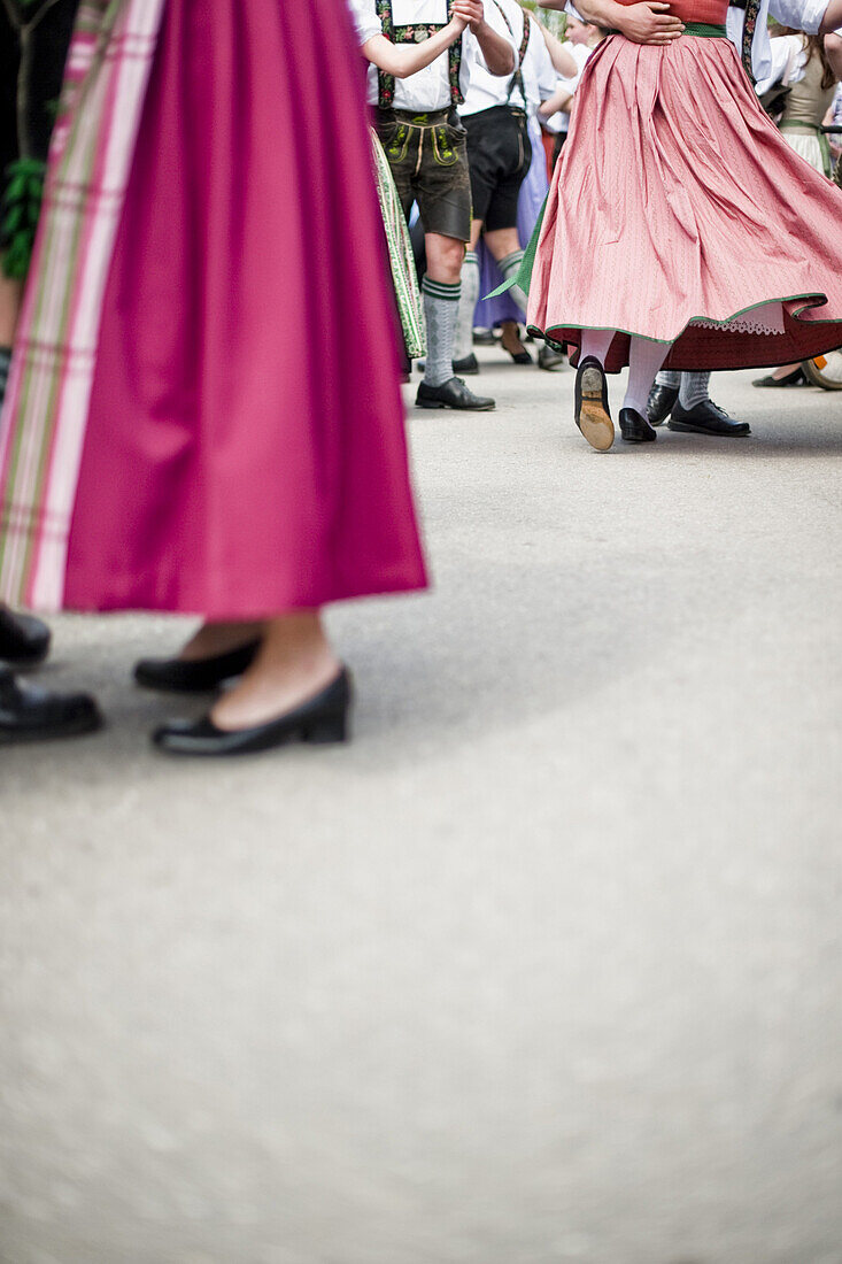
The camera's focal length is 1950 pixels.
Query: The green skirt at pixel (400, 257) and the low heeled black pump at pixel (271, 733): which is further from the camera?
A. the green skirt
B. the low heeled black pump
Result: A.
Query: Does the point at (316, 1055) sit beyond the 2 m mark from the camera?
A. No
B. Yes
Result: B.
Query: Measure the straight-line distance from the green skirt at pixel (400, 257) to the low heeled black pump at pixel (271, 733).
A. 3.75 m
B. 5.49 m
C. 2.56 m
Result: C.
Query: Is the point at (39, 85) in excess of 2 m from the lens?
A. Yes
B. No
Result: A.
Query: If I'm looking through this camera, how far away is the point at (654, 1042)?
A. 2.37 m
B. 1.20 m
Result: A.
